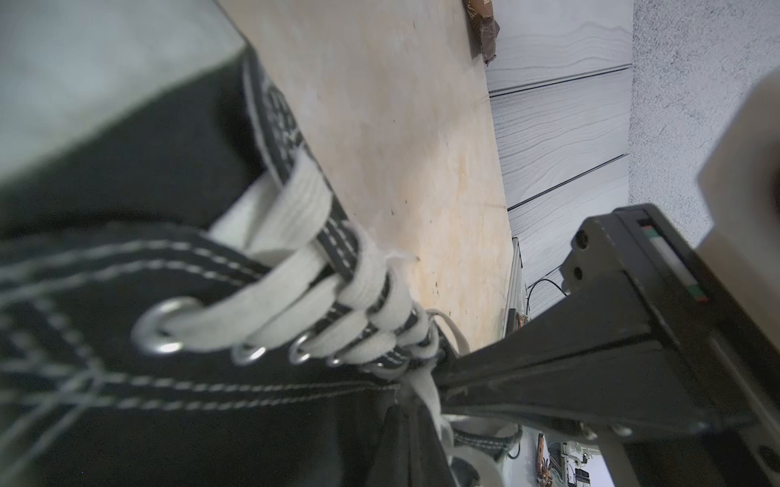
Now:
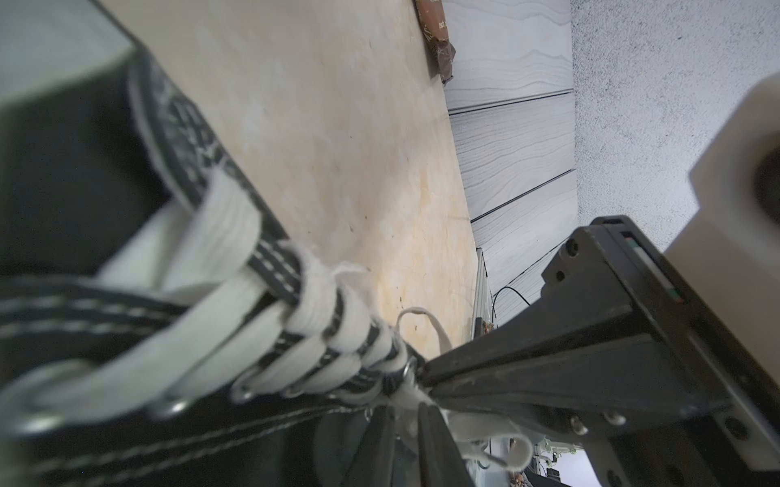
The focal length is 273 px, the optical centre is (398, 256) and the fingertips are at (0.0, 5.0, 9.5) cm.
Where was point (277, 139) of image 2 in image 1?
[328, 123]
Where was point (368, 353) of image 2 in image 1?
[403, 335]
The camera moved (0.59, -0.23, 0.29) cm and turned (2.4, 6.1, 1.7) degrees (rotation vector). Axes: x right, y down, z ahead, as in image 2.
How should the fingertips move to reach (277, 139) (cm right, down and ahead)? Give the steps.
In image 1: (328, 123)
Lens distortion: small
With the camera's turn undone = (328, 123) rotated by (-2.4, -6.1, -1.7) degrees = (294, 135)
Disparity in x = 294 − 277 = 17 px
Pixels from centre = 294 − 398 = -104 px
Depth = (focal length × move right − pixels from centre × move ahead) ÷ disparity = (273 × 0.59 − (-104) × 0.29) ÷ 17 = (161.07 − (-30.16)) ÷ 17 = 191.23 ÷ 17 = 11.2 cm
Right of the camera ≈ -5.0 cm
Down from the camera ≈ -4.5 cm
Offset = (right, down, depth) − fingertips = (-5.0, -4.5, 11.2) − (0.0, 5.0, 9.5) = (-5.0, -9.5, 1.7) cm
Would the fingertips close on that exact spot? no
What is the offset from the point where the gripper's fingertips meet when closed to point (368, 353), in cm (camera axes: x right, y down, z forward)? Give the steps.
In image 1: (403, 335)
Lens distortion: small
With the camera's turn undone = (403, 335) rotated by (-2.4, -6.1, -1.7) degrees = (376, 348)
Disparity in x = 376 − 368 = 8 px, too small to triangulate
Depth by eye ≈ 7.9 cm
Right of the camera ≈ -0.9 cm
Down from the camera ≈ 2.6 cm
Offset = (right, down, depth) − fingertips = (-0.9, 2.6, 7.9) − (0.0, 5.0, 9.5) = (-0.9, -2.4, -1.6) cm
Would the fingertips close on that exact spot? no
